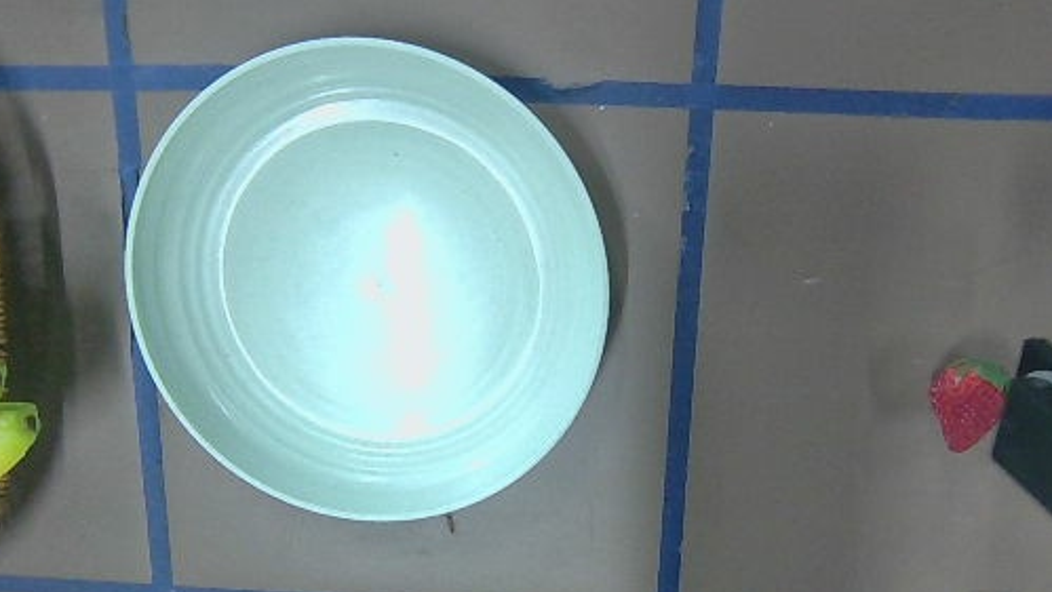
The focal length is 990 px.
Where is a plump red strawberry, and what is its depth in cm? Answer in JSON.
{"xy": [968, 390], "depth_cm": 40.0}
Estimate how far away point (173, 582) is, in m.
0.468
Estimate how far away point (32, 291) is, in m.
0.432
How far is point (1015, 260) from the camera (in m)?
0.411
